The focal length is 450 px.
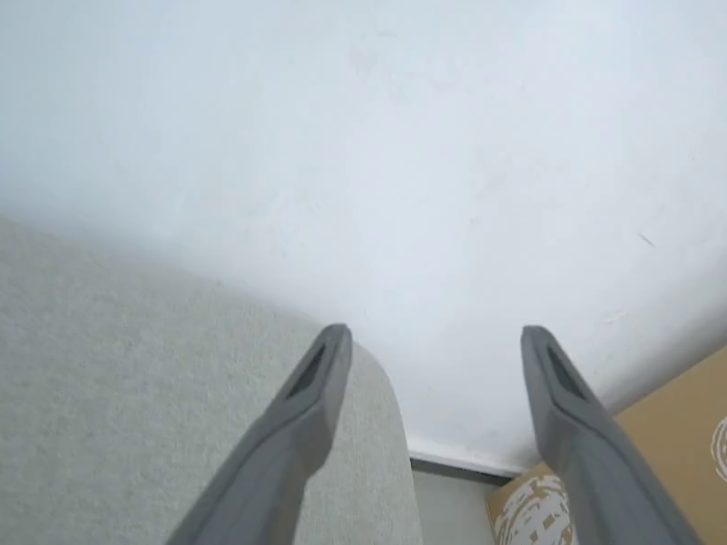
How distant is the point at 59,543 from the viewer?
21.3cm

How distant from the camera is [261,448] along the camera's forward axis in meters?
0.08

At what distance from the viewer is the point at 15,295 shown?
1.000 ft

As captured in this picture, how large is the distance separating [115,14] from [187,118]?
0.258 feet

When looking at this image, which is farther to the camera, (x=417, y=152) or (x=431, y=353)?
(x=431, y=353)

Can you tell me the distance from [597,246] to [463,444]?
42.8 cm

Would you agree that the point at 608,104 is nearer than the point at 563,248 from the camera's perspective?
Yes

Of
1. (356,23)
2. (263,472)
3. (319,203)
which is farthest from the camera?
(319,203)

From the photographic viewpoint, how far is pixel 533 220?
0.46 m

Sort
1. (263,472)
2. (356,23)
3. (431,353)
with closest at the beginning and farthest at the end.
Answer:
(263,472) < (356,23) < (431,353)

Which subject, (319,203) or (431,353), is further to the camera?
(431,353)

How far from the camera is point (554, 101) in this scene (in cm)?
38.1

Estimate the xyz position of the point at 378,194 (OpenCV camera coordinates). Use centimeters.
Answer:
(1.6, -7.5, 43.9)

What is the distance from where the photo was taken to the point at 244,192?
439mm

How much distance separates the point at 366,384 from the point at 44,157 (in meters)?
0.33

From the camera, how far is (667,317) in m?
0.56

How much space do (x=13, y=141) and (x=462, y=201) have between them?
38.0cm

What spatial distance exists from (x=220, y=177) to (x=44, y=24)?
150 mm

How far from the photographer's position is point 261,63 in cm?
37.1

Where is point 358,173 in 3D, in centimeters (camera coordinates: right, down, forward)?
(-0.3, -9.1, 42.6)

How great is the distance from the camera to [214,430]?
0.29 meters

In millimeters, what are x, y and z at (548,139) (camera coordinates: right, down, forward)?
(171, -125, 403)

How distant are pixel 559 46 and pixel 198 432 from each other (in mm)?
391
